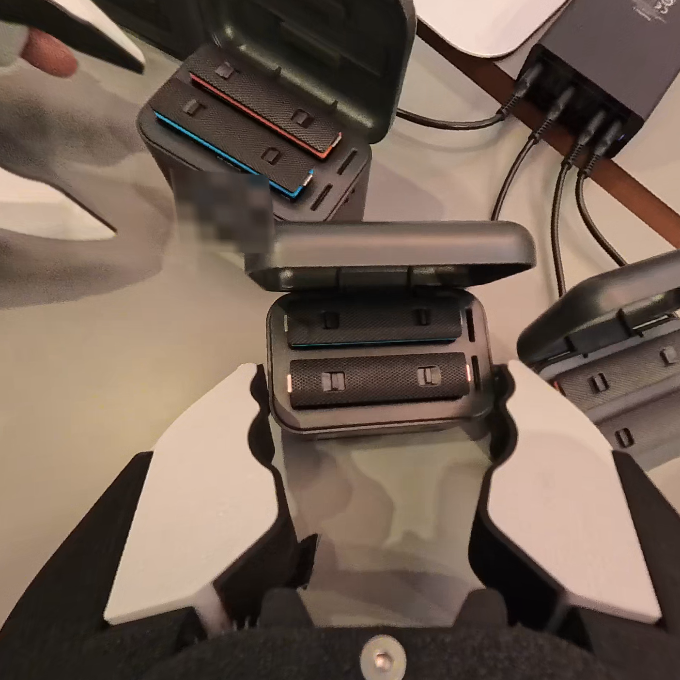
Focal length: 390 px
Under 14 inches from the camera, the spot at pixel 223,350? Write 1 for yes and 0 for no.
1

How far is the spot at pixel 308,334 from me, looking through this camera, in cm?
12.6 centimetres

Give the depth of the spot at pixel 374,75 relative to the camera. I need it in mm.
146 millimetres

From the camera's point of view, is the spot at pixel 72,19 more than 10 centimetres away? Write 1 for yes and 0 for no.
1

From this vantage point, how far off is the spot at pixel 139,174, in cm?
20.5 centimetres

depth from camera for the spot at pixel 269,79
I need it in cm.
15.4 centimetres

